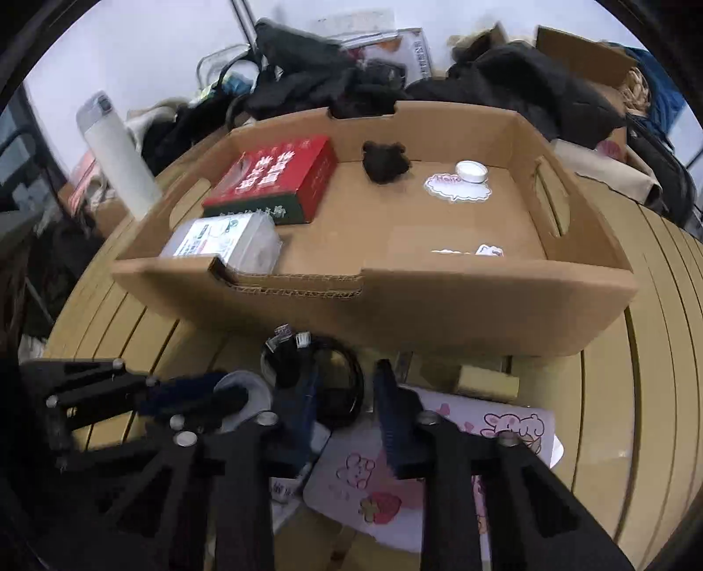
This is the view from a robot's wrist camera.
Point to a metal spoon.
no metal spoon visible
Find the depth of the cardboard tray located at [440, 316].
0.101 metres
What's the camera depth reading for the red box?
0.211 metres
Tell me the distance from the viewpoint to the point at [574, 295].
0.074 metres
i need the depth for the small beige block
0.105 metres
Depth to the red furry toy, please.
no red furry toy in this image
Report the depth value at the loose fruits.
not in frame
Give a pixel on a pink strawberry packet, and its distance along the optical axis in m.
[401, 489], 0.094 metres
